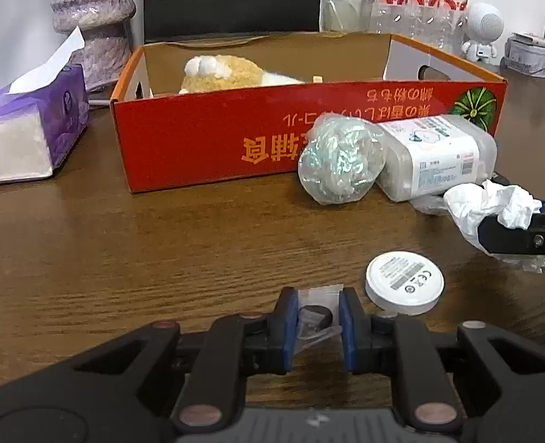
In this image, the depth of pixel [257, 357] is roughly 0.095 metres.
The range from the camera to pixel [149, 300] is 0.201 metres.
Pixel [149, 300] lies at a distance from pixel [15, 423] of about 0.150 metres.
The estimated distance from pixel [336, 41] to pixel [257, 357] is 0.461 metres.
From the camera's viewpoint, the closer of pixel [336, 41] and pixel [238, 249] is pixel [238, 249].
Pixel [245, 116] sits 0.267 metres from the camera.
The distance between the lens and pixel [15, 423] is 0.052 metres.
The range from the camera to pixel [542, 22] is 0.655 metres.
